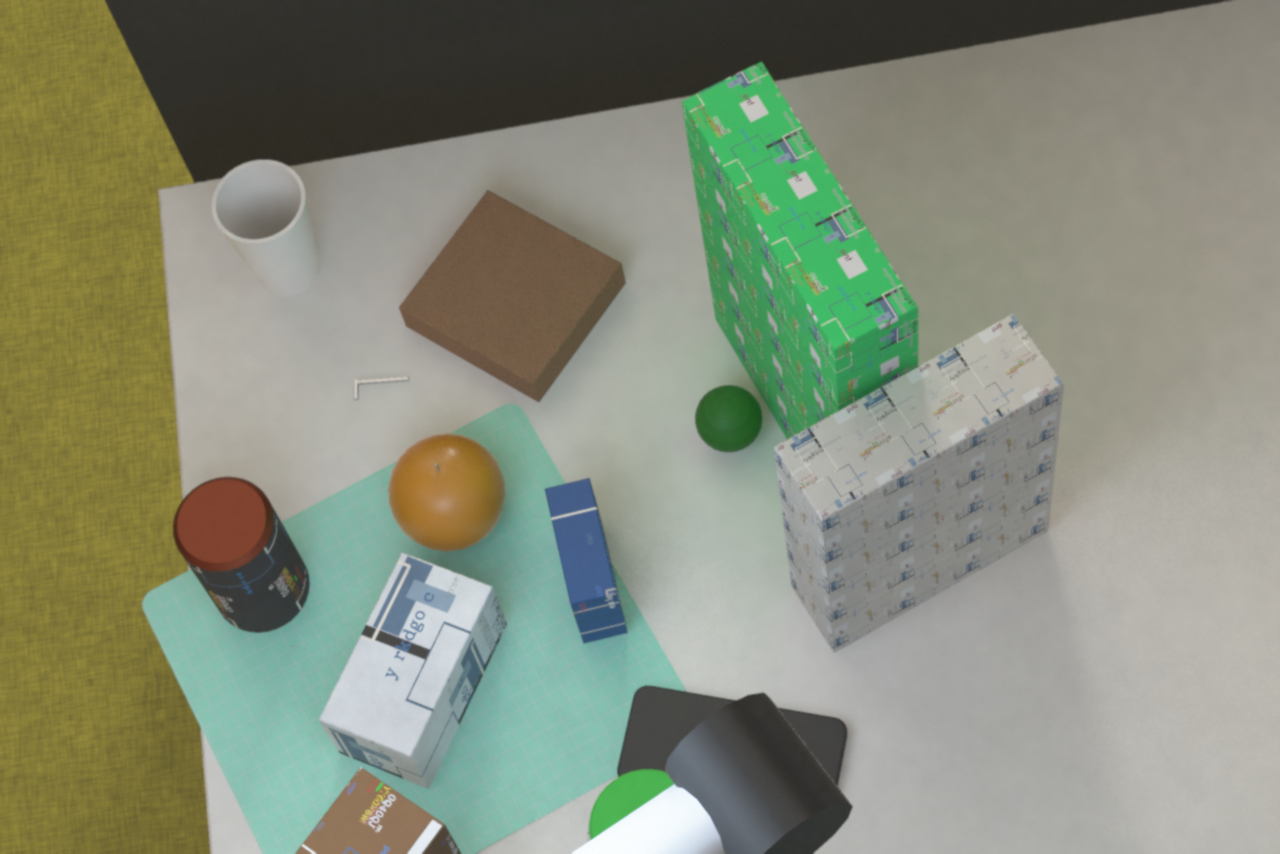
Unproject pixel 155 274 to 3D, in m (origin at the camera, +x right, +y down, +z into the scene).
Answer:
(-0.483, -0.152, 2.695)

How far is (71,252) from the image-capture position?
271.5cm

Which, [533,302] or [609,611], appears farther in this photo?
[533,302]

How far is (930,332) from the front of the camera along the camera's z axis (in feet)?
6.176

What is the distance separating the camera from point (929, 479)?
1619 mm

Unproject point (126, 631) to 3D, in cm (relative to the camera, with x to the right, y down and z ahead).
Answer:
(-48.2, 19.2, 253.7)

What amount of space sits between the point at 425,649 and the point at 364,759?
0.306 feet

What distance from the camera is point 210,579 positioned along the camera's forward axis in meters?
1.746

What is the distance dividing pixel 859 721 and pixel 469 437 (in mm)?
340

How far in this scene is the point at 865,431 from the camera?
1.603 meters

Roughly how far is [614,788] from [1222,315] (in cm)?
55.3

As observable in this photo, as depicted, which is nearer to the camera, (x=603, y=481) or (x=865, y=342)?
(x=865, y=342)

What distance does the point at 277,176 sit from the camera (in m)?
1.887

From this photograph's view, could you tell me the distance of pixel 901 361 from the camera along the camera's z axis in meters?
1.616

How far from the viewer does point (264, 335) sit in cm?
193.2

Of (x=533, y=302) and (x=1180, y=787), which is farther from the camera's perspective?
(x=533, y=302)

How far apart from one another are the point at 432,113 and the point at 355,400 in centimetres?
35.2
